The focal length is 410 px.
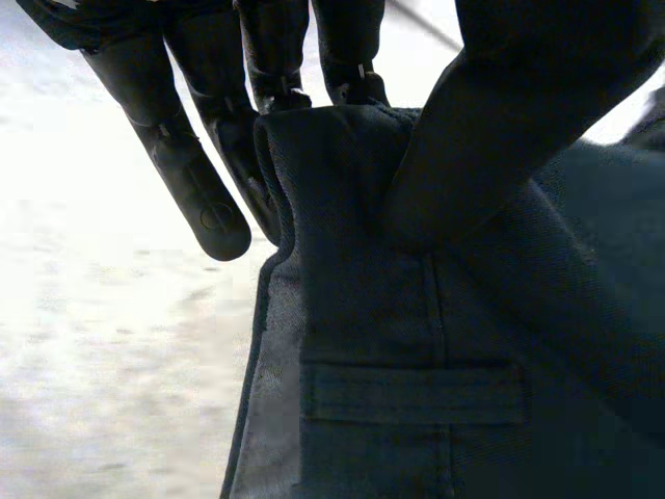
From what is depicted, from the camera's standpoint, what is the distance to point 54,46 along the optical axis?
3.189 ft

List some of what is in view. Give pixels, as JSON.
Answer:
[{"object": "navy garment", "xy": [416, 343]}]

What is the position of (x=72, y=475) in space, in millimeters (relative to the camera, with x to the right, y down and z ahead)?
(-303, 258, 469)

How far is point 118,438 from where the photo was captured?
1.676 feet

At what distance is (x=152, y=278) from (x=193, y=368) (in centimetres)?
17.4

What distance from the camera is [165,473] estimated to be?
1.659 feet

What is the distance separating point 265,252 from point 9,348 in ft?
1.38

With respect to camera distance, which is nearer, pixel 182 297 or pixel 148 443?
pixel 148 443

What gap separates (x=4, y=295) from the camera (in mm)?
566

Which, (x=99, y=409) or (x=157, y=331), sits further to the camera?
(x=157, y=331)

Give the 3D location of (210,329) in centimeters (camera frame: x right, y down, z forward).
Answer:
(-19.9, 12.3, 65.8)

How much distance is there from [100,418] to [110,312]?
0.521 feet

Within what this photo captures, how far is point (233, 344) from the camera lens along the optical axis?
65.6 cm

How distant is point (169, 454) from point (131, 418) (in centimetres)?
7.0

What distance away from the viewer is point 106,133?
852 mm

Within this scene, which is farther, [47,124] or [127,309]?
[47,124]

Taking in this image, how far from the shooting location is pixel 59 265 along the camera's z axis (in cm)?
62.5

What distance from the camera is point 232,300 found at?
0.71m
